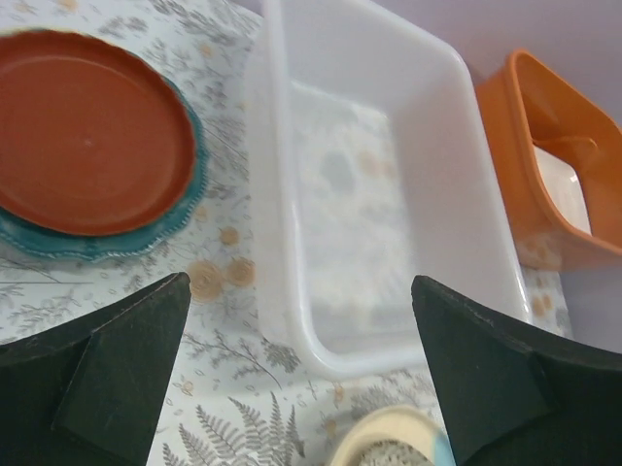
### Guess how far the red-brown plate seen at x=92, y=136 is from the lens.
The red-brown plate seen at x=92, y=136 appears at a camera distance of 31.9 cm.

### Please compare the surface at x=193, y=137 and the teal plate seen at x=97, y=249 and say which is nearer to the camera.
Of the teal plate seen at x=97, y=249 and the surface at x=193, y=137, the one nearer the lens is the teal plate seen at x=97, y=249.

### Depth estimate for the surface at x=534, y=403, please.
From the viewpoint of this photo, the surface at x=534, y=403 is 7.2 cm away.

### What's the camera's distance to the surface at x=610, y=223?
Measured from the camera, the surface at x=610, y=223 is 67.9 cm away.

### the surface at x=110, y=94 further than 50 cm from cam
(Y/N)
N

